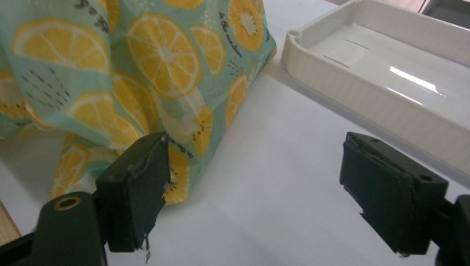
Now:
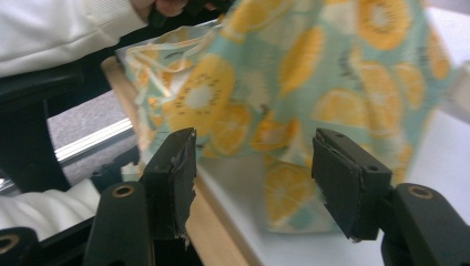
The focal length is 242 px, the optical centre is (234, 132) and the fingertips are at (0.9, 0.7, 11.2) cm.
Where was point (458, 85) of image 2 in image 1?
[288, 55]
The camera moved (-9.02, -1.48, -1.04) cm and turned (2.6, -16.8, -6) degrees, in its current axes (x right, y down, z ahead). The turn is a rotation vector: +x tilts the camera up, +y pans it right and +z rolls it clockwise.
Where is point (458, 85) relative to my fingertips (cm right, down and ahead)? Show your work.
Match in image 1: (288, 55)
Lens distortion: small
Corrected for the turn = (288, 55) rotated by (-2.6, 16.8, 6) degrees = (377, 69)
Parallax in x = 377 - 458 = -81 px
Pixels from centre = 377 - 234 = 143 px
Depth = (focal length × move right - pixels from centre × move ahead) / parallax = (242 × (-9.02) - 143 × (-1.04)) / (-81) = (-2182.84 - (-148.72)) / (-81) = -2034.12 / (-81) = 25.1 cm
Right of the camera ≈ 23.5 cm
Down from the camera ≈ -4.9 cm
Offset = (right, down, depth) - fingertips = (23.5, -4.9, 25.1) - (0.9, 0.7, 11.2) = (22.6, -5.6, 13.9) cm
Would closing now pinch that exact spot? no
